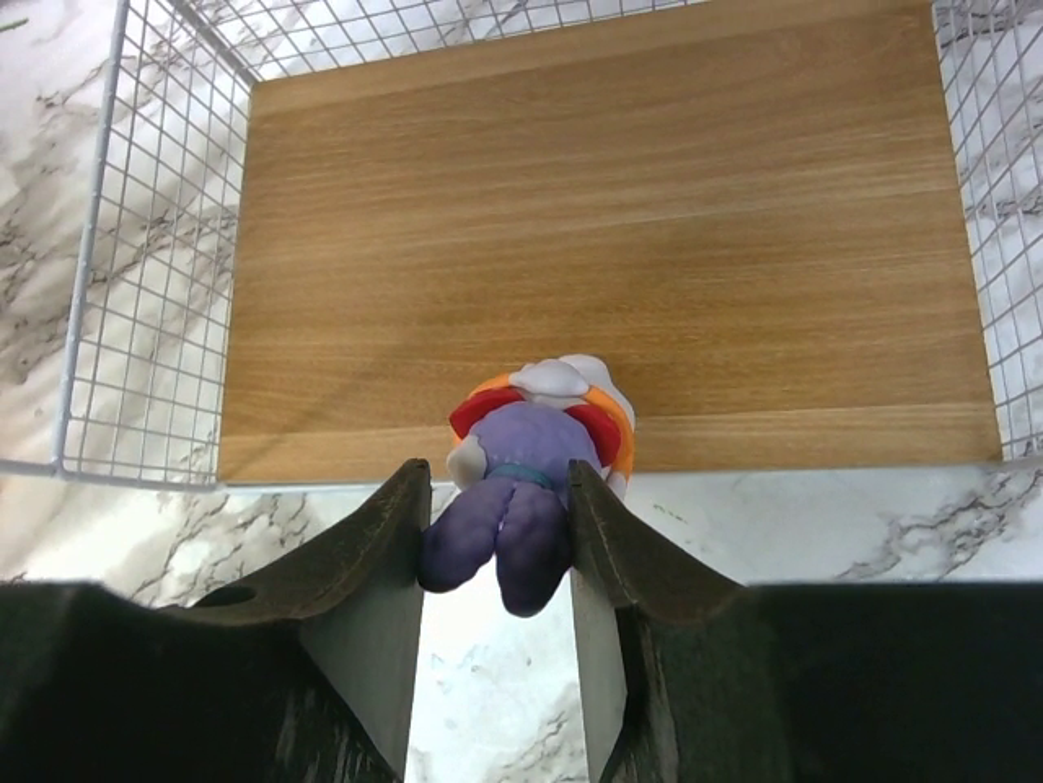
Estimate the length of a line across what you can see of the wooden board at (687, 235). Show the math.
Physical size ≈ 28.9 cm
Endpoints: (239, 248), (964, 228)
Apparent size = sqrt((964 - 239)^2 + (248 - 228)^2) = 725 px
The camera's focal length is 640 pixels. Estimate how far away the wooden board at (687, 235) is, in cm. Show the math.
Depth = focal length * physical size / apparent size = 640 * 28.9 / 725 = 25.5 cm
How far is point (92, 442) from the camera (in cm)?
30.2
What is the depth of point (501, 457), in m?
0.155
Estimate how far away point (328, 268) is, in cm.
27.4
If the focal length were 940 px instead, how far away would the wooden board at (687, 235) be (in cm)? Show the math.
Depth = focal length * physical size / apparent size = 940 * 28.9 / 725 = 37.5 cm
